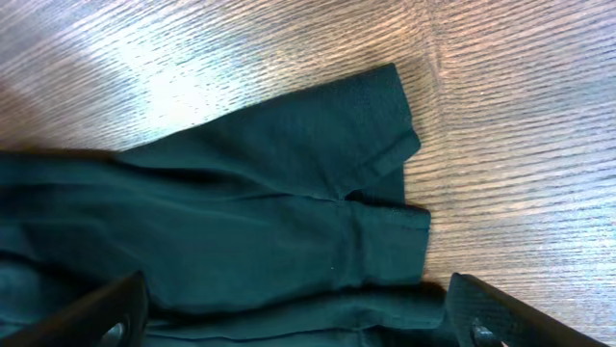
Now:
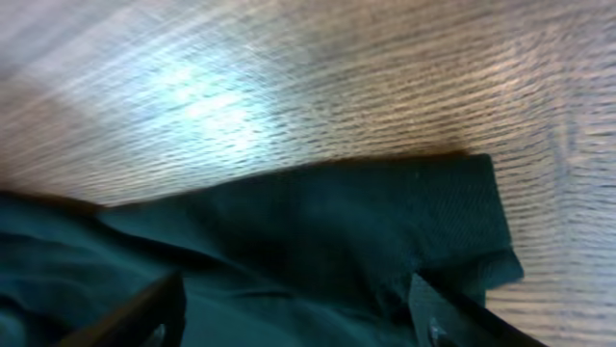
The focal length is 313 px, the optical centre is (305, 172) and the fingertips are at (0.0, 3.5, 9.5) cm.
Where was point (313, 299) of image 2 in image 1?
[291, 194]
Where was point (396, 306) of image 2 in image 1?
[348, 191]
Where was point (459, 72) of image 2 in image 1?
[374, 23]
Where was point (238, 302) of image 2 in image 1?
[235, 205]
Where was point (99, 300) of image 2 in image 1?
[111, 236]
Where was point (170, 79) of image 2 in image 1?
[177, 39]
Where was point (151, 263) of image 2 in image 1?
[163, 189]
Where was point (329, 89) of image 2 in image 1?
[295, 39]
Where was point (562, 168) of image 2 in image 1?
[436, 79]
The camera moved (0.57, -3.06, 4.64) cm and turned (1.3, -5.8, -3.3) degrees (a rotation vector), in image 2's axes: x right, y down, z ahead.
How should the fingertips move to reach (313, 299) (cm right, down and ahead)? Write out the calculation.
Same point in image 1: (291, 194)
Lens distortion: small
With the camera's turn undone = (291, 194) rotated by (-1.3, 5.8, 3.3) degrees = (321, 201)
Shift in y = 201 − 299 = -98 px
Pixels from centre = 201 − 172 = 29 px
Depth = (focal length × move down − pixels from centre × move ahead) / shift = (313 × (-3.06) − 29 × 4.64) / (-98) = (-957.78 − 134.56) / (-98) = -1092.34 / (-98) = 11.1 cm
Right of the camera = (x − centre x) × depth / focal length = (313 − 305) × 11.1 / 313 = 0.3 cm
Down from the camera = (y − centre y) × depth / focal length = (299 − 172) × 11.1 / 313 = 4.5 cm
From the fingertips = (right, down, depth) − fingertips = (0.3, 4.5, 11.1) − (0.0, 3.5, 9.5) = (0.3, 1.0, 1.6) cm
Is that point where the fingertips would close? maybe
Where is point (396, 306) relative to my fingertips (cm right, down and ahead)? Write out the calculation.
Same point in image 1: (348, 191)
Lens distortion: small
With the camera's turn undone = (348, 191) rotated by (-1.3, 5.8, 3.3) degrees = (380, 202)
Shift in y = 202 − 306 = -104 px
Pixels from centre = 202 − 172 = 30 px
Depth = (focal length × move down − pixels from centre × move ahead) / shift = (313 × (-3.06) − 30 × 4.64) / (-104) = (-957.78 − 139.2) / (-104) = -1096.98 / (-104) = 10.5 cm
Right of the camera = (x − centre x) × depth / focal length = (396 − 305) × 10.5 / 313 = 3.1 cm
Down from the camera = (y − centre y) × depth / focal length = (306 − 172) × 10.5 / 313 = 4.5 cm
From the fingertips = (right, down, depth) − fingertips = (3.1, 4.5, 10.5) − (0.0, 3.5, 9.5) = (3.1, 1.0, 1.0) cm
Is that point where the fingertips would close? maybe
